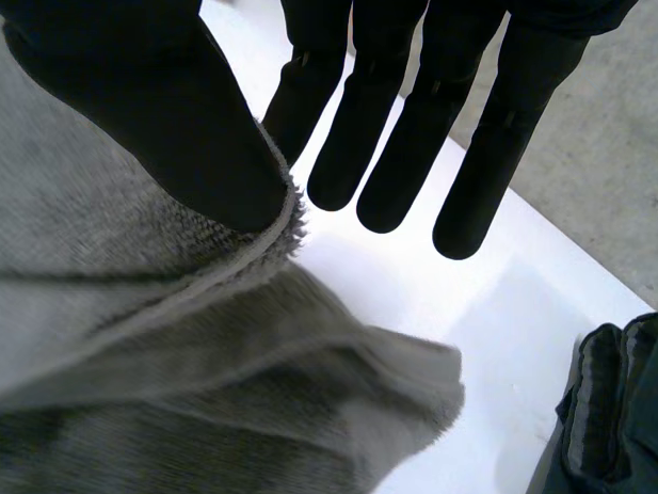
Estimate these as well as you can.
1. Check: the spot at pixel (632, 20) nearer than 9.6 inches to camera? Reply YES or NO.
NO
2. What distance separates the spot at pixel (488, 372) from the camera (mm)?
It's roughly 321 millimetres from the lens.
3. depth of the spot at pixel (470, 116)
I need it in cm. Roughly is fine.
About 62 centimetres from the camera.
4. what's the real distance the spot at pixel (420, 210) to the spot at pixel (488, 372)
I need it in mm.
I'd say 172 millimetres.
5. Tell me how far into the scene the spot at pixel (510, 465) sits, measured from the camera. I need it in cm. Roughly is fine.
That's 27 centimetres.
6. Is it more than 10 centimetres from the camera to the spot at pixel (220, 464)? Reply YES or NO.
YES
